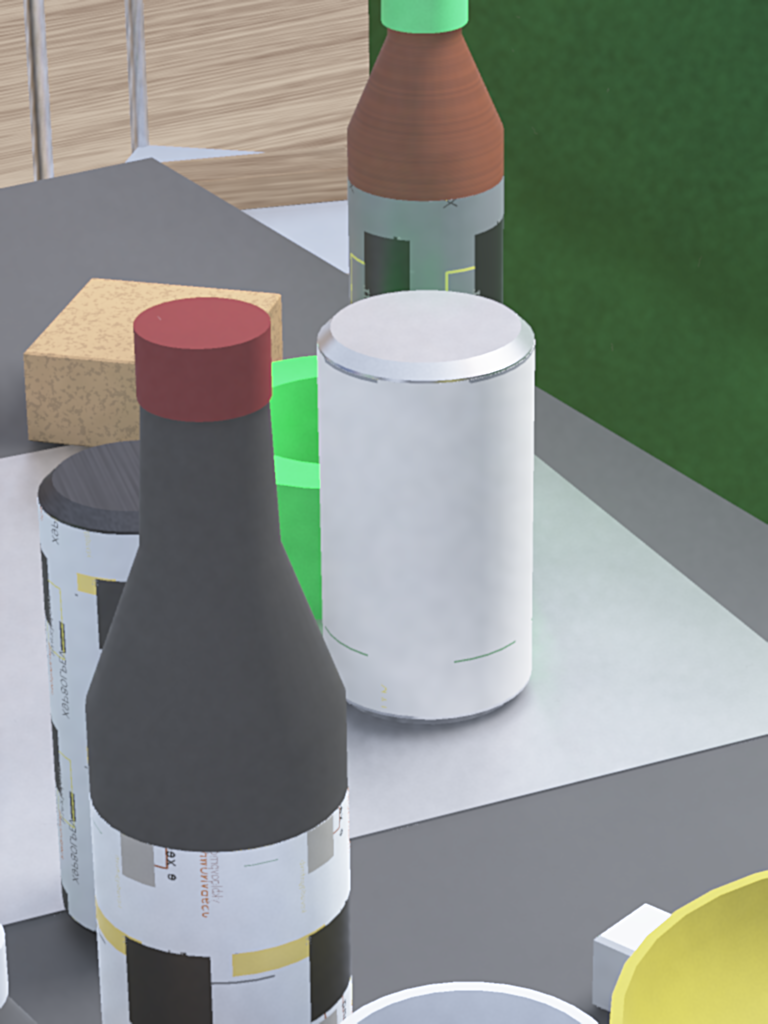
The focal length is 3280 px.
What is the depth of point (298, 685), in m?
0.734
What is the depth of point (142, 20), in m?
2.759
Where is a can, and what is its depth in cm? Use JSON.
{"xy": [427, 503], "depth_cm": 98.5}
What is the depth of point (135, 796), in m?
0.737
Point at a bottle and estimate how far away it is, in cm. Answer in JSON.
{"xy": [216, 713], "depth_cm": 72.6}
